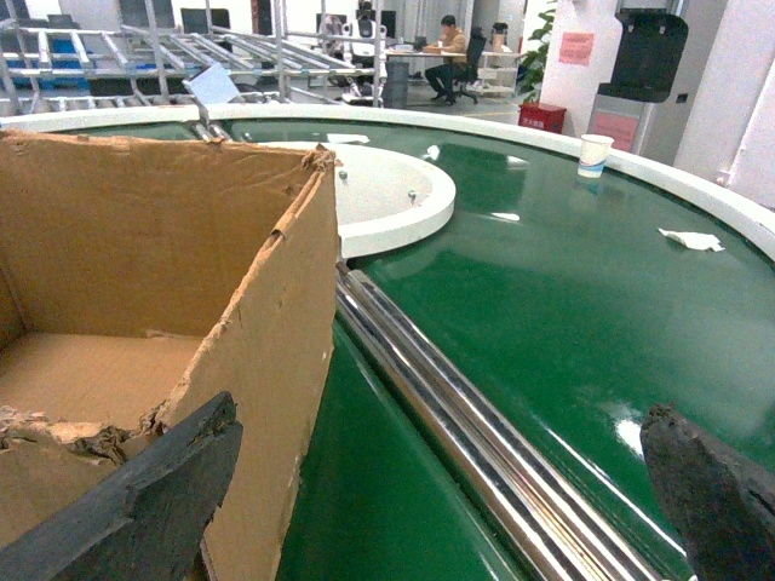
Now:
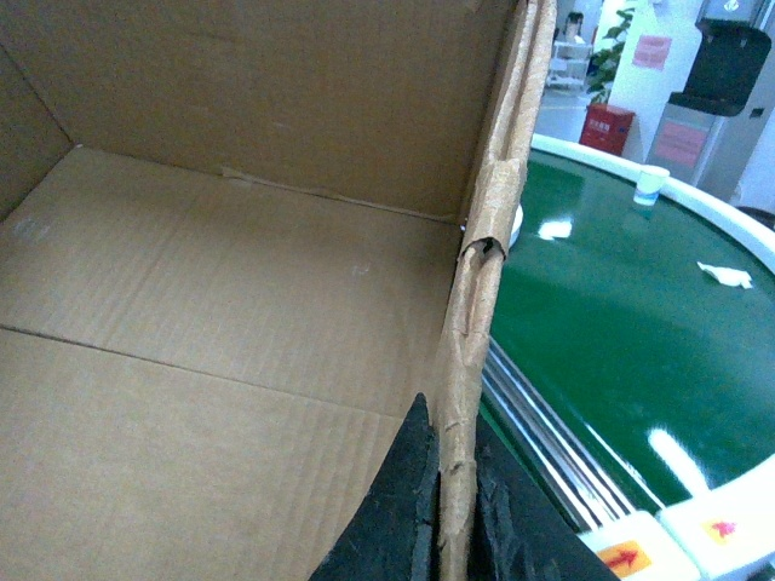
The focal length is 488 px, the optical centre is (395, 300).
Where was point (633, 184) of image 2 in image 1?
[576, 159]
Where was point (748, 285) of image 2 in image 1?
[719, 247]
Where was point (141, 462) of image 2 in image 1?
out of view
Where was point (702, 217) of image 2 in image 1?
[653, 186]
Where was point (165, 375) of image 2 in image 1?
out of view
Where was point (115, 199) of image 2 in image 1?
out of view
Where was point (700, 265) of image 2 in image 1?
[662, 231]
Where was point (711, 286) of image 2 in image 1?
[677, 251]
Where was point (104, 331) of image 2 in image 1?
out of view
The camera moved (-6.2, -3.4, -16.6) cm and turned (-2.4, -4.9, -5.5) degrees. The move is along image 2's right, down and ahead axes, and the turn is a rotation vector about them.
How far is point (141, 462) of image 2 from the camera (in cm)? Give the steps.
Same point in image 1: out of view, so can't triangulate
Estimated depth ≈ 24.9 cm
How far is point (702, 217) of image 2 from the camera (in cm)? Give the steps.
Same point in image 1: (653, 186)
Lens distortion: small
Without the rotation = (653, 186) rotated by (2.4, 4.9, 5.5) degrees = (724, 187)
Parallax in y = 187 − 217 = -30 px
Pixels from centre = 187 − 300 = -113 px
Depth = (focal length × move down − pixels from centre × move ahead) / parallax = (488 × (-3.4) − (-113) × (-16.6)) / (-30) = (-1659.2 − 1875.8) / (-30) = -3535 / (-30) = 117.8 cm
